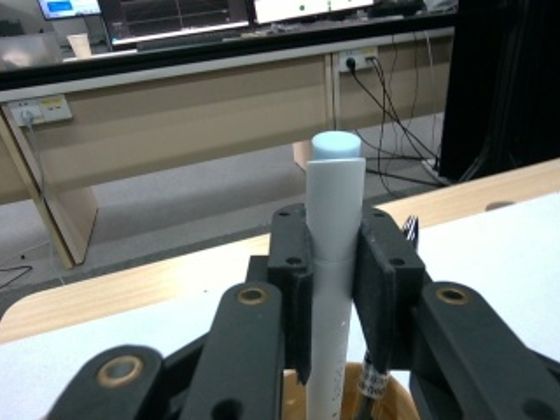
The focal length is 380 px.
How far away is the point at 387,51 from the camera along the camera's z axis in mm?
1594

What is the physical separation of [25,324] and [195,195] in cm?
177.5

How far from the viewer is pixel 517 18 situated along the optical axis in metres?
1.135

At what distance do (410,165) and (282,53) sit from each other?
1184 mm

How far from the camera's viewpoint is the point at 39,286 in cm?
156.4

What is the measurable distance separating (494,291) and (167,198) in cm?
198.6

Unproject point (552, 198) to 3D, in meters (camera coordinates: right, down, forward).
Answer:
(0.304, -0.013, 0.408)

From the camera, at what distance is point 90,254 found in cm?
170.9

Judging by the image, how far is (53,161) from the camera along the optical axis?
145.4 centimetres

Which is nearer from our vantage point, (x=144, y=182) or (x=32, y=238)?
(x=32, y=238)

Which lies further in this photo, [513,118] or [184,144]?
[184,144]

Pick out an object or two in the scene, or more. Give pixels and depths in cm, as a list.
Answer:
- round wooden cup (394, 403): 15.4 cm

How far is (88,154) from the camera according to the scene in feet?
4.851

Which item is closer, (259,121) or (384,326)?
(384,326)

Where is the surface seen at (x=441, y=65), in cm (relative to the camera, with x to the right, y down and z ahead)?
(74.0, -66.0, 169.6)

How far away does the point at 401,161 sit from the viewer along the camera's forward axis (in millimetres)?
2026

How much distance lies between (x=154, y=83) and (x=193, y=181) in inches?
35.72

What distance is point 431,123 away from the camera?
1.837 metres
